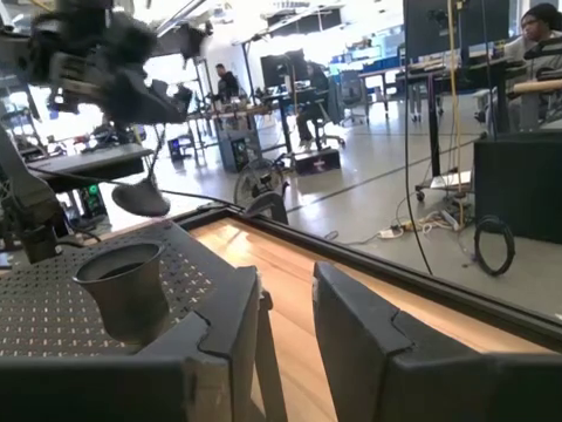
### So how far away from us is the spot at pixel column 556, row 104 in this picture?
Roughly 2723 millimeters.

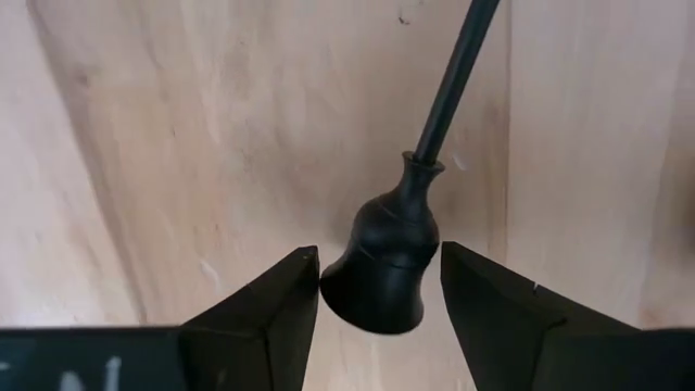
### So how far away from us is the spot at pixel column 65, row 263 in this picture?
Roughly 129 millimeters.

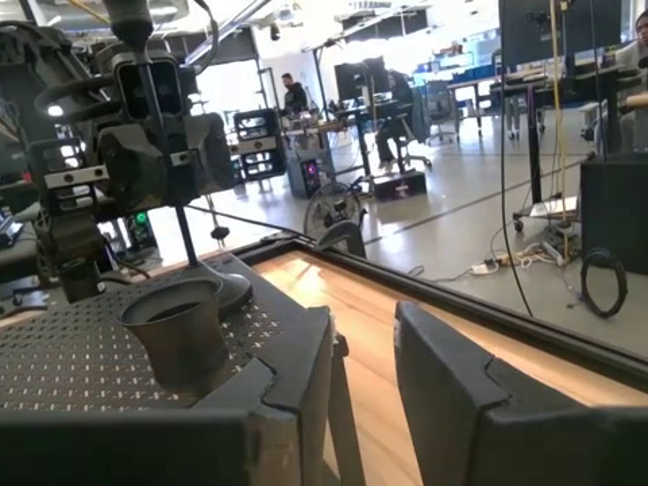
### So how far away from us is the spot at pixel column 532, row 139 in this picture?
Roughly 3121 millimeters.

